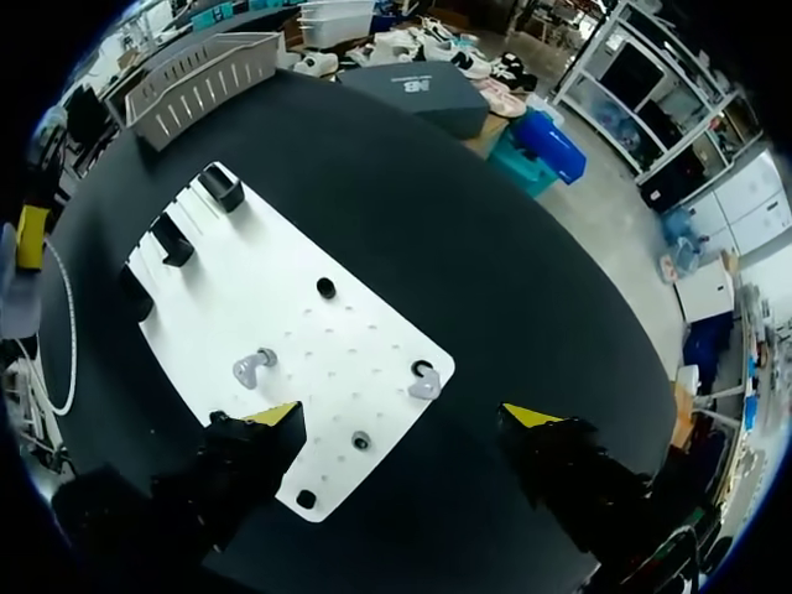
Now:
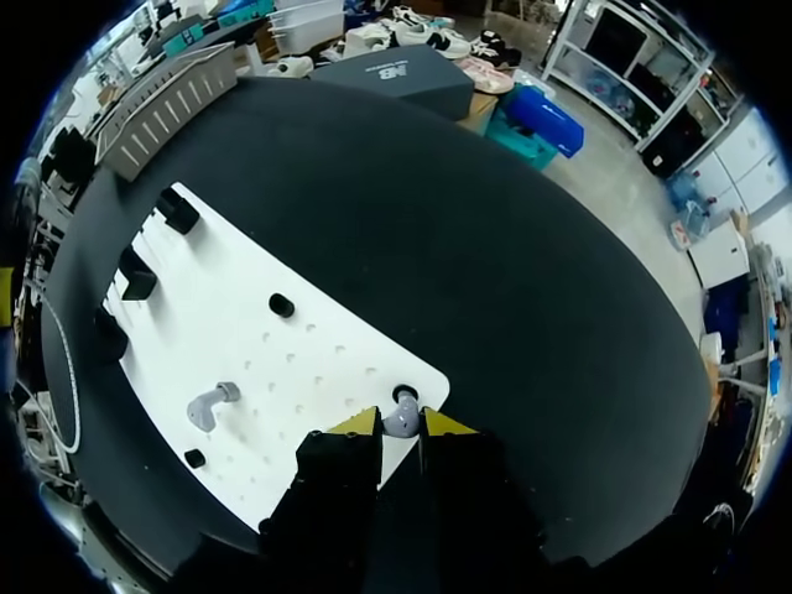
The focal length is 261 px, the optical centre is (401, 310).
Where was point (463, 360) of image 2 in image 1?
[468, 348]
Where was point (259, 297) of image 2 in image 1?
[305, 278]
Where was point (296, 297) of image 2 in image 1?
[337, 282]
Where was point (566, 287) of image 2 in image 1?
[550, 301]
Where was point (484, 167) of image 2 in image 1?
[495, 195]
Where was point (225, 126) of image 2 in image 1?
[265, 116]
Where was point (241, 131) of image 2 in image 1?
[283, 124]
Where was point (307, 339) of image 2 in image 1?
[344, 318]
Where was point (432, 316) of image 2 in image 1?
[445, 310]
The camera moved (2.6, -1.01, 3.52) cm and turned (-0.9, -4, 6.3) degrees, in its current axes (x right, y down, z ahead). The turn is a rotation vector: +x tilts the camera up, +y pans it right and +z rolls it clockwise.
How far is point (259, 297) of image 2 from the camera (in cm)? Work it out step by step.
Match in image 1: (305, 278)
Lens distortion: too large to triangulate
Depth ≈ 13.7 cm
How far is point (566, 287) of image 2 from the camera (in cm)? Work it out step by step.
Match in image 1: (550, 301)
Lens distortion: too large to triangulate
Depth ≈ 15.5 cm
